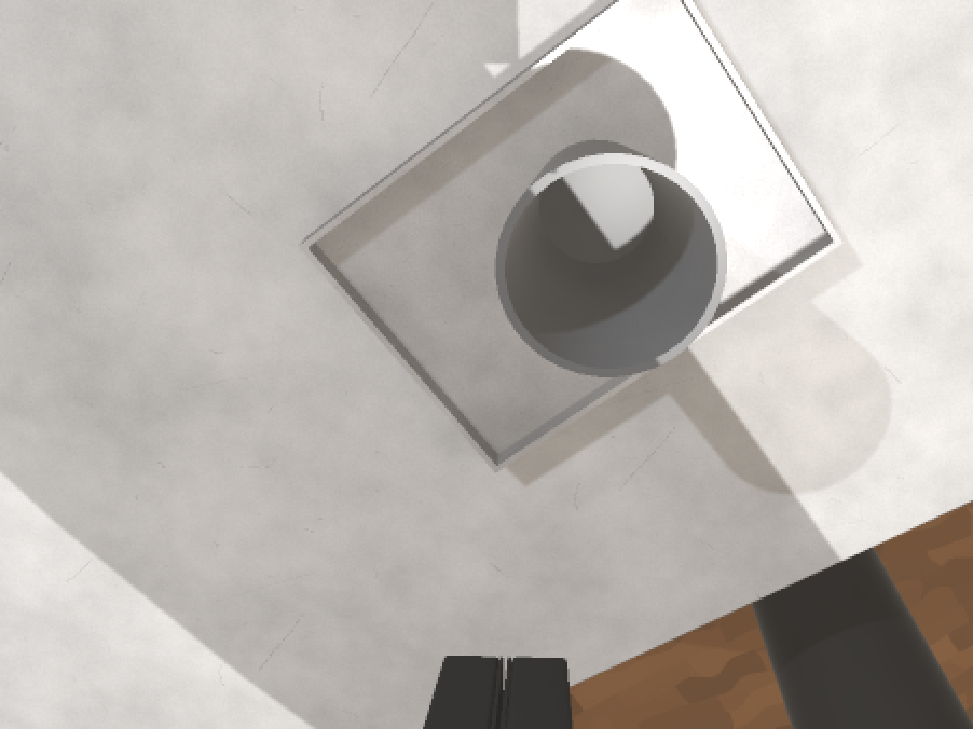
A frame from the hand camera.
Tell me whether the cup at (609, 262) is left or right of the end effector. right
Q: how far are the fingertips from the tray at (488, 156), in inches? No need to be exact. around 10in
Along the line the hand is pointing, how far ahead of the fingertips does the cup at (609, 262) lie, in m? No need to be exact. around 0.24m
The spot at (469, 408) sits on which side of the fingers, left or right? left
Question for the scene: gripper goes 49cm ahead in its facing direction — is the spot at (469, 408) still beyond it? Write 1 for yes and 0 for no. 0
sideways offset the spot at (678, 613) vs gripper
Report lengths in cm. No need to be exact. right by 6cm
